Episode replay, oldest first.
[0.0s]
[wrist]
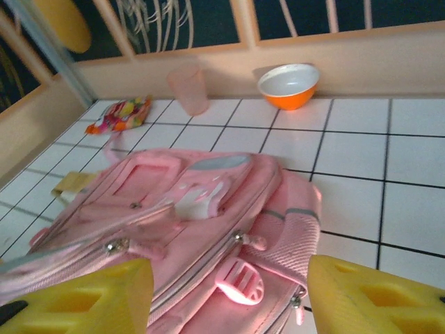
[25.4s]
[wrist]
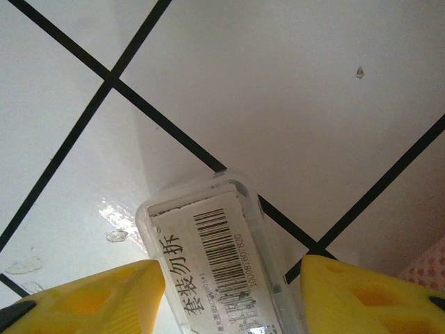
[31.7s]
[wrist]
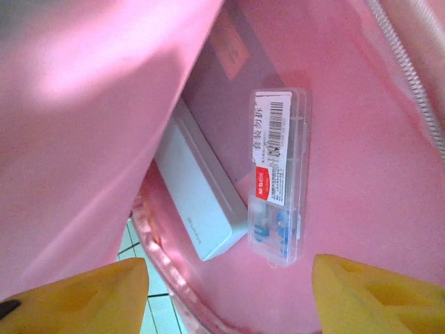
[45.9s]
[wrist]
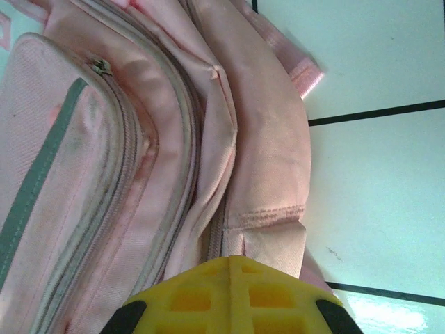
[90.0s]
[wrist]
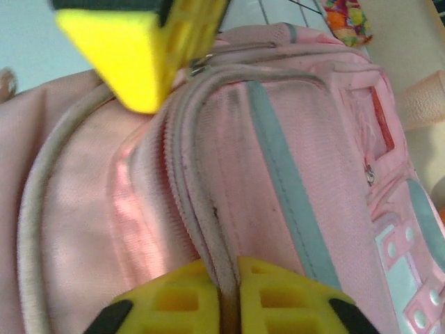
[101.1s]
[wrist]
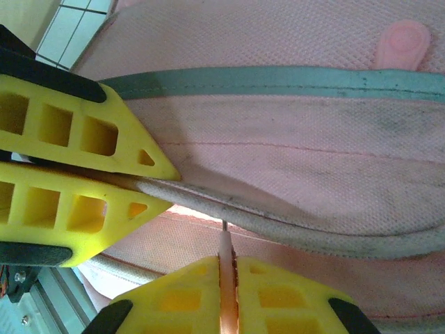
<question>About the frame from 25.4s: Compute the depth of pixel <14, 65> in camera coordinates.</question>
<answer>10.3 cm.</answer>
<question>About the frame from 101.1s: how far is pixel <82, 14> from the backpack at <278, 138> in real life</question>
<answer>50.2 cm.</answer>
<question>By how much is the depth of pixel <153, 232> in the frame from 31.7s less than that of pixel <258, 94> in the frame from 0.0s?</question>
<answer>36.4 cm.</answer>
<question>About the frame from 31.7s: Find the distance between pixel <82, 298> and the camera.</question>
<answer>7.2 cm.</answer>
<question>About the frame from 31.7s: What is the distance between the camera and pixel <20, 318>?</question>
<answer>5.9 cm.</answer>
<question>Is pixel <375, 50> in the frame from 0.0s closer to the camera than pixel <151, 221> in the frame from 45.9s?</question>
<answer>No.</answer>
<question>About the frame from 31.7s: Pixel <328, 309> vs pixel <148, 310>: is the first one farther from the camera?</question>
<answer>No.</answer>
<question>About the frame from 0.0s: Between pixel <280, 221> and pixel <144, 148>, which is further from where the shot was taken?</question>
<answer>Pixel <144, 148>.</answer>
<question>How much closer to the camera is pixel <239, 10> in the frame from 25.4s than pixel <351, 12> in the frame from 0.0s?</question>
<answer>36.9 cm.</answer>
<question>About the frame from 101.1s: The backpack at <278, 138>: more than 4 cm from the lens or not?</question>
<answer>Yes.</answer>
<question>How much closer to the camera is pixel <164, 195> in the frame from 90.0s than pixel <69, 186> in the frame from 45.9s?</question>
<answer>7.2 cm.</answer>
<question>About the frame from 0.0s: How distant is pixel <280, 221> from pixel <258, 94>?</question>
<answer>40.1 cm.</answer>
